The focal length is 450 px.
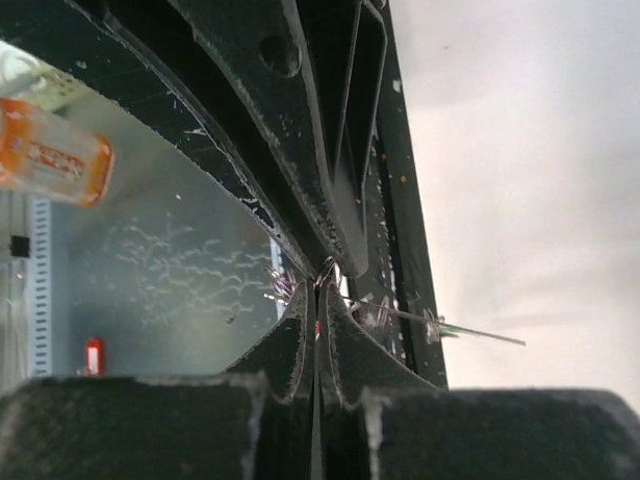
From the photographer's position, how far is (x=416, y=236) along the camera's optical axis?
0.442 metres

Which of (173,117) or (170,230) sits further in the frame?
(170,230)

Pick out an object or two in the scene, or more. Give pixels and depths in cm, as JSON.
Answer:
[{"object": "green-headed key", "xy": [445, 328], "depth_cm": 42.0}]

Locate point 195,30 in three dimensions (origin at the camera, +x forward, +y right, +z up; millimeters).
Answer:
(81, -23, 38)

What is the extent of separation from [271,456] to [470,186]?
0.420m

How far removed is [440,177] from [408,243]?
0.072 m

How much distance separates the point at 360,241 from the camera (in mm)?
142

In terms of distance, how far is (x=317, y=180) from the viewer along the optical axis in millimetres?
114

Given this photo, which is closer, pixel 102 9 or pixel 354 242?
pixel 102 9

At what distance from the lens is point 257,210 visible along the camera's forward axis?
12.4cm

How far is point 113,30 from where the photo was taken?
81 mm

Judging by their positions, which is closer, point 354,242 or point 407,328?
point 354,242

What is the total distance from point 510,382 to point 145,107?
1.287 feet

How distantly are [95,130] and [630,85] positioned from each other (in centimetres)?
61.9

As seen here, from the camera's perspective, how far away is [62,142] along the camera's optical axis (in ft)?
1.675

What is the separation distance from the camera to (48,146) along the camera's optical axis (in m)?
0.492

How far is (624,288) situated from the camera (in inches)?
14.64

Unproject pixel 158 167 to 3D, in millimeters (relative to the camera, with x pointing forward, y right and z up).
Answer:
(561, -202, 91)
